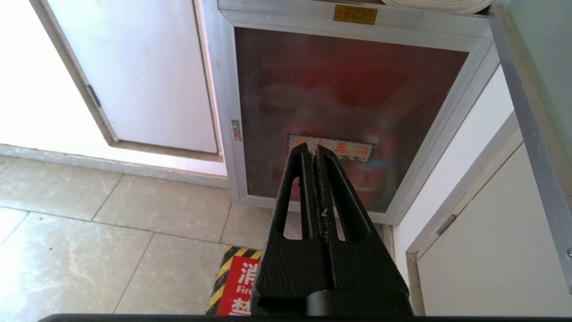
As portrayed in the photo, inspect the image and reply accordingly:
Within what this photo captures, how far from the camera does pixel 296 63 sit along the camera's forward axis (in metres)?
0.750

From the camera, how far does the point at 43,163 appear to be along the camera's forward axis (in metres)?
1.524

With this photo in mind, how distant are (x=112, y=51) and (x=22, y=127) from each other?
757 millimetres

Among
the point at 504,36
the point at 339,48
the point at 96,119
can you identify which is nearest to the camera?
the point at 504,36

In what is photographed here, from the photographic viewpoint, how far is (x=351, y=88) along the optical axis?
2.548 feet

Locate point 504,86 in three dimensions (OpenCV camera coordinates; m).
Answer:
(0.475, -0.163, 0.633)

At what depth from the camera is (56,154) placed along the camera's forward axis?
1.479 meters

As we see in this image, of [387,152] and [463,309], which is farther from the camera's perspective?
[387,152]

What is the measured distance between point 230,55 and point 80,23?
2.100 feet

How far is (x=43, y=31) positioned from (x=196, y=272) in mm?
1041

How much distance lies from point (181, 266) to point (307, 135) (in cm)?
77.9

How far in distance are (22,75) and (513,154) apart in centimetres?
166.8

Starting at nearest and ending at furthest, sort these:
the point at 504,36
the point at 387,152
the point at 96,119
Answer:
1. the point at 504,36
2. the point at 387,152
3. the point at 96,119

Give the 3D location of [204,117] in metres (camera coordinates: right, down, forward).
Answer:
(-0.351, -0.180, 1.222)

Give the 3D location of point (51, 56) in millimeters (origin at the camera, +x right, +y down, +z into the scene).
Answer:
(-879, -388, 1070)

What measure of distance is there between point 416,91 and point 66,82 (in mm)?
1289

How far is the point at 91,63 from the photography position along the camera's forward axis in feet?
3.622

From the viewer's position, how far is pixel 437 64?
69.8 centimetres

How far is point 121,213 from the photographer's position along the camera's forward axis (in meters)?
1.353

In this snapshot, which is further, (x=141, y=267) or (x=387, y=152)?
(x=141, y=267)

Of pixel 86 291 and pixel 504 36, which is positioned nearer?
pixel 504 36

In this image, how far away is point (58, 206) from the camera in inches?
53.34

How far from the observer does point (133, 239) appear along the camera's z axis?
1.270 metres
